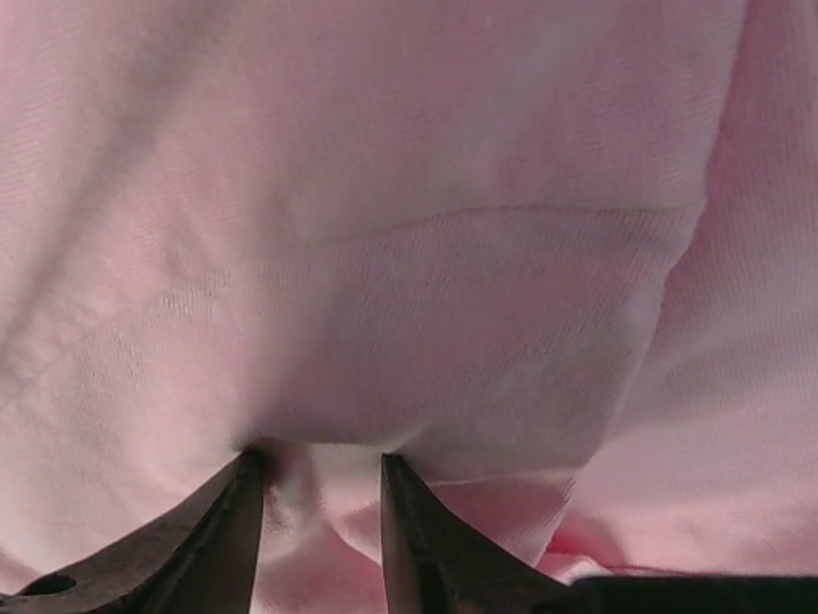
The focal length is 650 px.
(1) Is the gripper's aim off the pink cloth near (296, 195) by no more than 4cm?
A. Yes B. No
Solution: B
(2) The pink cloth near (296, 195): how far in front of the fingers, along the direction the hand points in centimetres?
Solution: 0.5cm.
